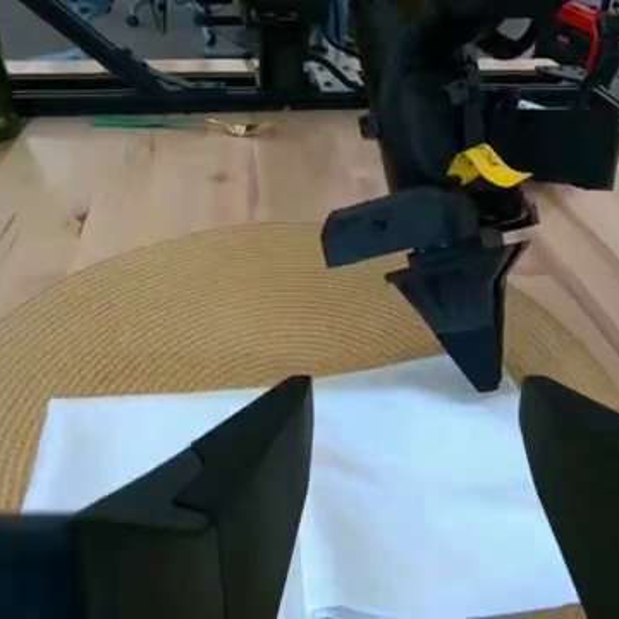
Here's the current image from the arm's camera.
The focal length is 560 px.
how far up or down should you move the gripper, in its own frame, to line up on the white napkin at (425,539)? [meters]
0.121 meters down
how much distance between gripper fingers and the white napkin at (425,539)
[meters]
approx. 0.153 meters
